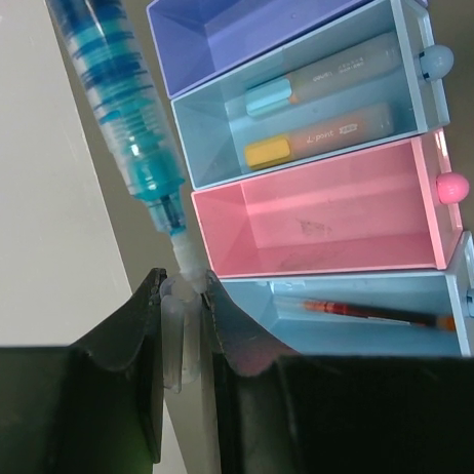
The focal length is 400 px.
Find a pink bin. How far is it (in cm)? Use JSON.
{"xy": [377, 207], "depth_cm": 30.1}
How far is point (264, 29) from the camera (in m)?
0.32
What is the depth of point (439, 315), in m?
0.29
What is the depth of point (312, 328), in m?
0.35
